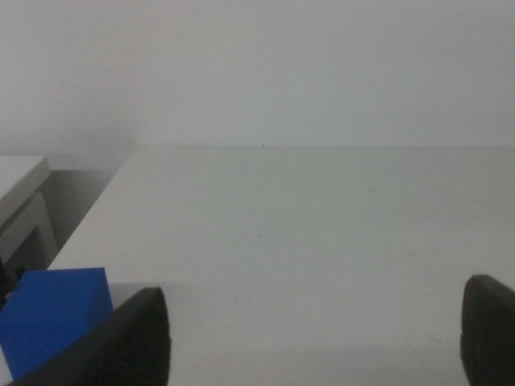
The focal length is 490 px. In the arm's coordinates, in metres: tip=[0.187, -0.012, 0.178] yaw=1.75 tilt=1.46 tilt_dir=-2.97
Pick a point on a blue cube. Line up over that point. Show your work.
Blue cube: at (59, 305)
Going straight down, the gripper lands: below the picture
Offset right in the picture: about -0.151 m
Offset up in the picture: about 0.144 m
Picture right, in the arm's axes = (cos(yaw), sin(yaw)) = (cos(1.75), sin(1.75)) = (-0.178, 0.984)
Picture up, in the arm's axes = (-sin(yaw), cos(yaw)) = (-0.984, -0.178)
Move = offset right * picture right + offset up * picture up = -0.151 * (-0.178, 0.984) + 0.144 * (-0.984, -0.178) = (-0.115, -0.174) m
Target = tip + move = (0.187, -0.012) + (-0.115, -0.174) = (0.072, -0.186) m
Distance to move = sqrt((-0.115)^2 + (-0.174)^2) = 0.209 m
Lined up before moving (within 0.02 m)? 0.209 >= 0.02, so no
